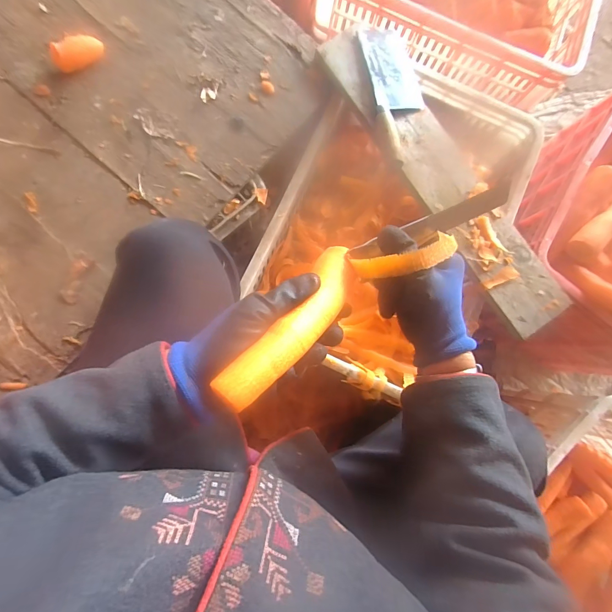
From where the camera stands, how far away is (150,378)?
260mm

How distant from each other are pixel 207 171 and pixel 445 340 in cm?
41.5

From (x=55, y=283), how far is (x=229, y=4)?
0.514 meters

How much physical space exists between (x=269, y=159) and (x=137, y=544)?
0.501 metres

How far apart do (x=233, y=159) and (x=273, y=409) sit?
0.487m

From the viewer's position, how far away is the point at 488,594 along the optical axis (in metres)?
0.238

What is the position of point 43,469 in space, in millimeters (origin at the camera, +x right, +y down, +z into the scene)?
(-183, 113, 240)

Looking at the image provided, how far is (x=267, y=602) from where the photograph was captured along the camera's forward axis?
17.7 cm

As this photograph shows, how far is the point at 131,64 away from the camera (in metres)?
0.525

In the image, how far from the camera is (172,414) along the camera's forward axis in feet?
0.872

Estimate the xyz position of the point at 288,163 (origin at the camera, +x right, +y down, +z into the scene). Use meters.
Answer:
(-0.028, -0.230, 0.556)

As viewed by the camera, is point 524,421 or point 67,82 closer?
point 524,421

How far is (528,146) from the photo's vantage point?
57.2 cm

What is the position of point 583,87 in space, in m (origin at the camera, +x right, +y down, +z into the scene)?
(0.767, -0.604, 0.953)

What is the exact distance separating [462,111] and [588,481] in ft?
2.331

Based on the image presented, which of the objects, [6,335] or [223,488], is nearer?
[223,488]

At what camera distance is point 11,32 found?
0.515 meters

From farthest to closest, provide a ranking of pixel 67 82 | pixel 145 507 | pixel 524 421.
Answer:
pixel 67 82 > pixel 524 421 > pixel 145 507

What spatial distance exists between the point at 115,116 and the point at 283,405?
1.927 feet

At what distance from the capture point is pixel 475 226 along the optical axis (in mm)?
522

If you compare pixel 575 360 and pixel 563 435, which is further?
pixel 575 360

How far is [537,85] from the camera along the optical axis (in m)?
0.643

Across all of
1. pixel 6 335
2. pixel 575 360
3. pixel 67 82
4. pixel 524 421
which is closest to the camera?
pixel 524 421
